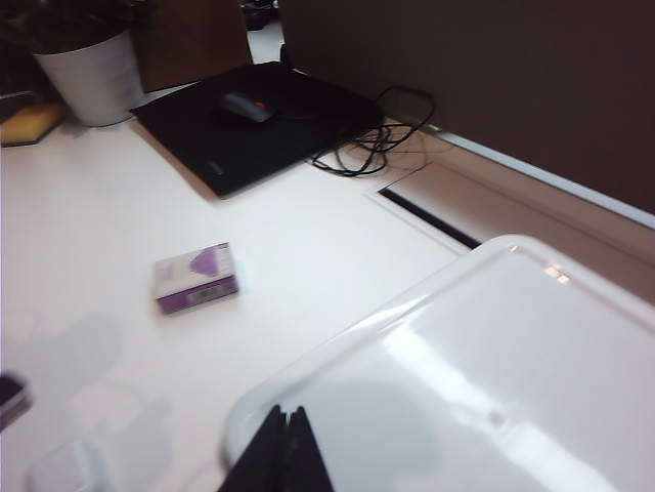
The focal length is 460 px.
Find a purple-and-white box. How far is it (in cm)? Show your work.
Pixel: (197, 277)
Opposite edges: (154, 289), (233, 267)
Size in pixels = √((233 − 154)² + (289 − 267)²) = 82 px
True size ≈ 7.6 cm
Depth = focal length × true size / size in pixels = 460 × 7.6 / 82 = 42.6 cm
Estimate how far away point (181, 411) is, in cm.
37.0
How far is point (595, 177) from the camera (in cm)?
47.1
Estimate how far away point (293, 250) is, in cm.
50.4
